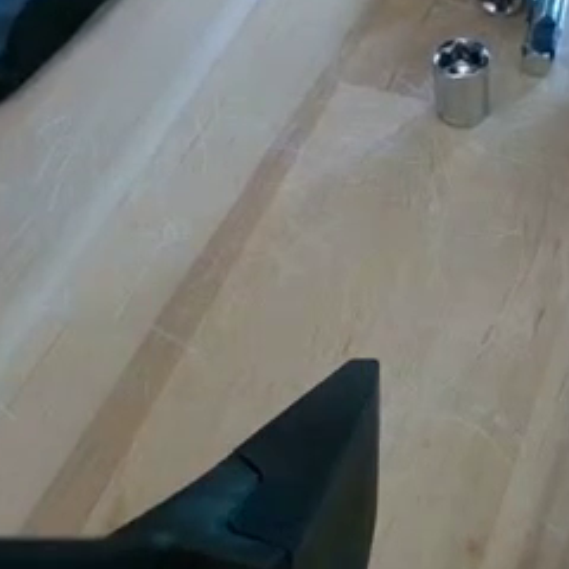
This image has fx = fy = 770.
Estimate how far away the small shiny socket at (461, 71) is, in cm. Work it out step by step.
Physical size ≈ 2.5 cm
Edge pixels: (461, 39), (461, 126)
Size in pixels = 126 − 39 = 87 px
Distance = focal length × physical size ÷ size in pixels = 770 × 2.5 ÷ 87 = 22.1 cm
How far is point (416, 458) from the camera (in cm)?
17.9
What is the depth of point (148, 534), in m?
0.061
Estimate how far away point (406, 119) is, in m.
0.233
